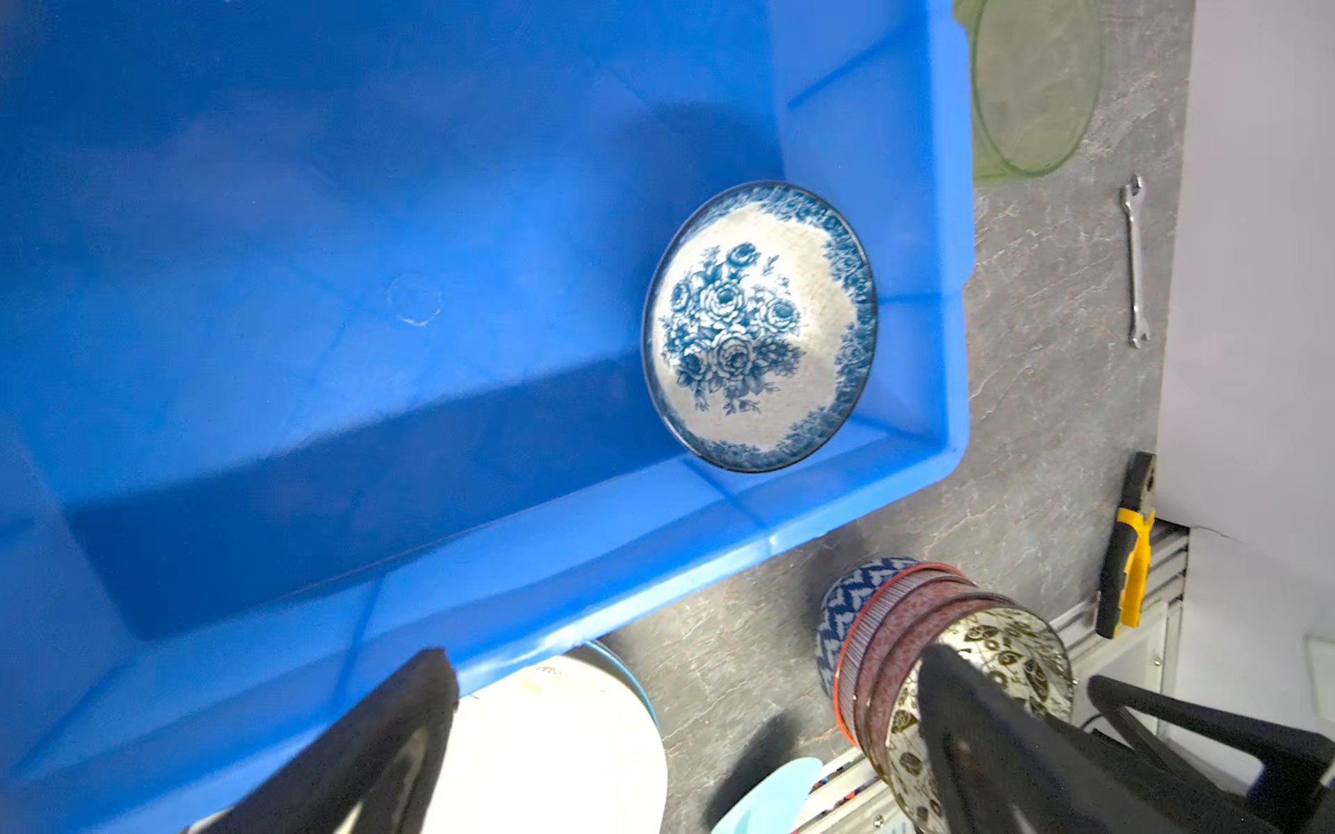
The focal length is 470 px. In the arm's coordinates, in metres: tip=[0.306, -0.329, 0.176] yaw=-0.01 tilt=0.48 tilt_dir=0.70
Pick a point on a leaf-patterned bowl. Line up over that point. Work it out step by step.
Leaf-patterned bowl: pixel (758, 345)
Where the gripper would land: (555, 468)
Offset right in the image ≈ 0.106 m
Offset up in the image ≈ 0.057 m
Image right, in the arm's axes = (cos(yaw), sin(yaw)) = (cos(-0.01), sin(-0.01)) = (1.000, -0.010)
Image up, in the arm's axes = (-sin(yaw), cos(yaw)) = (0.010, 1.000)
Move = offset right * image right + offset up * image up = 0.106 * (1.000, -0.010) + 0.057 * (0.010, 1.000) = (0.107, 0.056) m
New position = tip + move = (0.306, -0.329) + (0.107, 0.056) = (0.413, -0.273) m
Length of the move = sqrt(0.107^2 + 0.056^2) = 0.121 m
Lined up before the move (within 0.02 m)? 0.121 >= 0.02, so no
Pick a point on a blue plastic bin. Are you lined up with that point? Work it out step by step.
Blue plastic bin: pixel (340, 456)
Where the gripper would land: (555, 468)
Offset right in the image ≈ -0.091 m
Offset up in the image ≈ 0.015 m
Image right, in the arm's axes = (cos(yaw), sin(yaw)) = (cos(-0.01), sin(-0.01)) = (1.000, -0.010)
Image up, in the arm's axes = (-sin(yaw), cos(yaw)) = (0.010, 1.000)
Move = offset right * image right + offset up * image up = -0.091 * (1.000, -0.010) + 0.015 * (0.010, 1.000) = (-0.091, 0.016) m
New position = tip + move = (0.306, -0.329) + (-0.091, 0.016) = (0.215, -0.313) m
Length of the move = sqrt((-0.091)^2 + 0.016^2) = 0.092 m
Lined up (within 0.02 m)? 0.092 >= 0.02, so no
